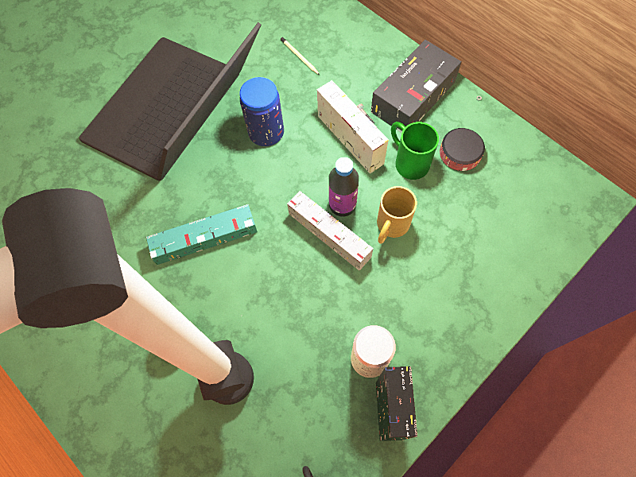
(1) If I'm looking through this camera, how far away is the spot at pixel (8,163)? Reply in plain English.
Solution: Roughly 1107 millimeters.
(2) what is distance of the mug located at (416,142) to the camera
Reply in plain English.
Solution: The camera is 1065 millimeters from the mug located at (416,142).
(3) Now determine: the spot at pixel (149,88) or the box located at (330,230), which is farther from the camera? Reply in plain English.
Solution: That's the spot at pixel (149,88).
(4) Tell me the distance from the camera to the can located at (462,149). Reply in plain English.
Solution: 1053 millimeters.
